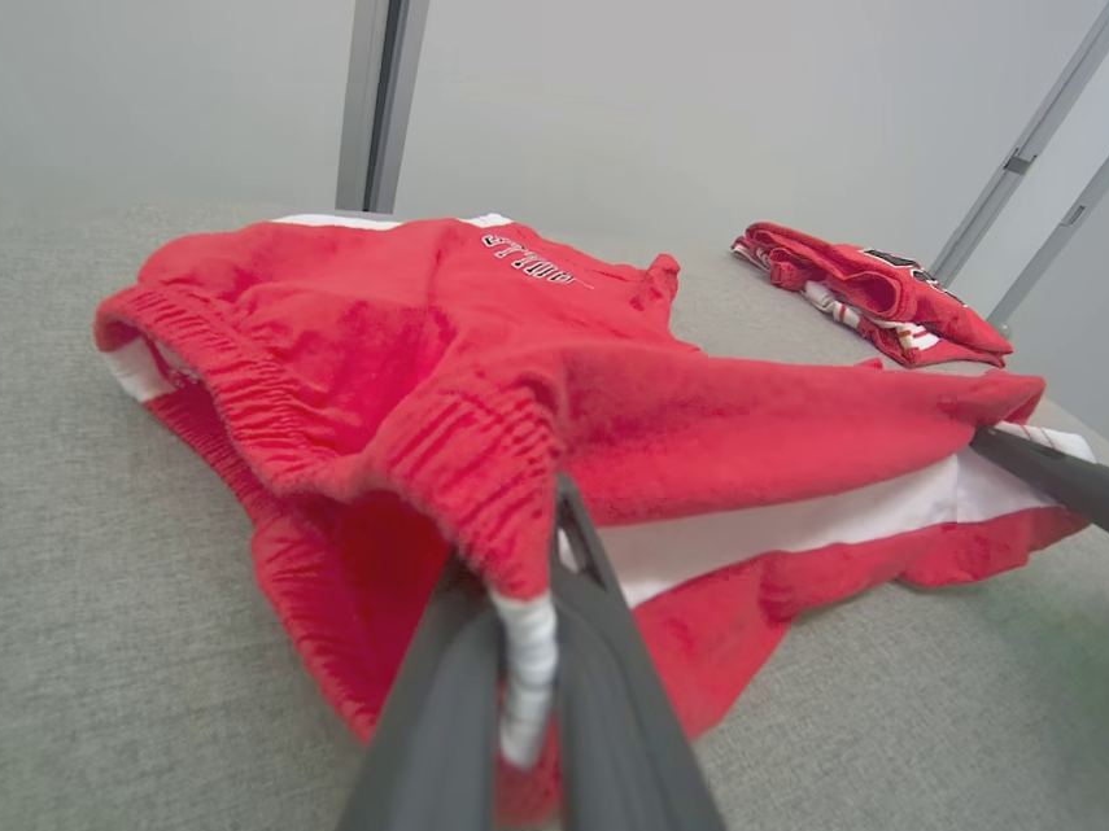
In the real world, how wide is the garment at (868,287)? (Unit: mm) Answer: 58
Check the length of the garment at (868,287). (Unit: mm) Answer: 209
